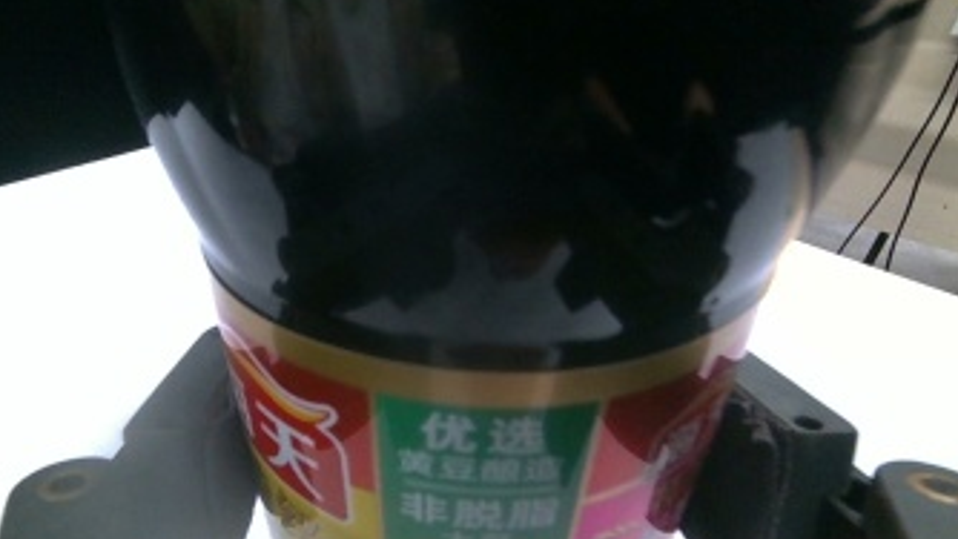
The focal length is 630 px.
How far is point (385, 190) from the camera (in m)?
0.033
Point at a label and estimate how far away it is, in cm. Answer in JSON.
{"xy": [474, 491], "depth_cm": 4.6}
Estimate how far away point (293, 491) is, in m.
0.054
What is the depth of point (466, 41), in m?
0.036
